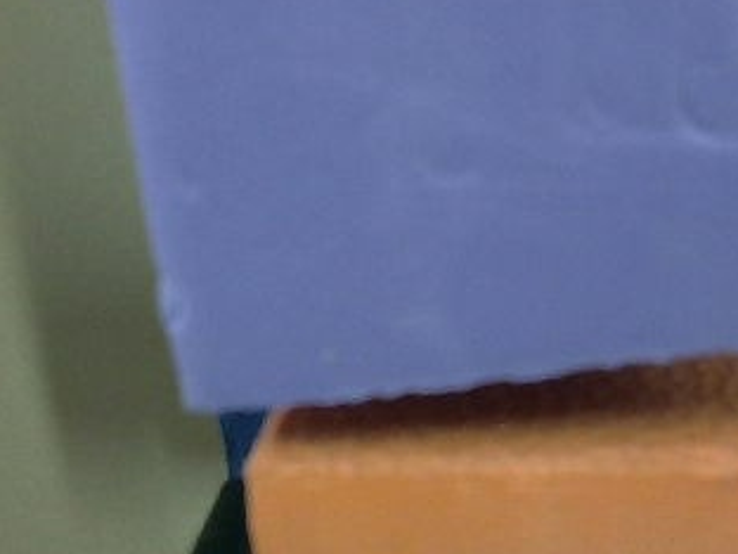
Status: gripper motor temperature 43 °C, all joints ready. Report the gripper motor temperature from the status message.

The gripper motor temperature is 43 °C.

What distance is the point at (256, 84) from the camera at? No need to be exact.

0.08 meters

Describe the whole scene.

A blue-purple object with a smooth, slightly marked face fills most of the view, and its lower edge casts a dark shadow on an orange object below. Small dark blue and dark green shapes show beside the orange object. The background on the left is a blurry grey-green.

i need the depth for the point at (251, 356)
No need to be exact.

0.08 meters

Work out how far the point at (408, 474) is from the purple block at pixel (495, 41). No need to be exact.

0.04 meters

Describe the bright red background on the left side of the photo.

The background on the left isn't bright red; it's a dull grey-green.

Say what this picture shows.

A close-up shows a blue-purple block-like object above an orange one, against a blurry grey-green background.

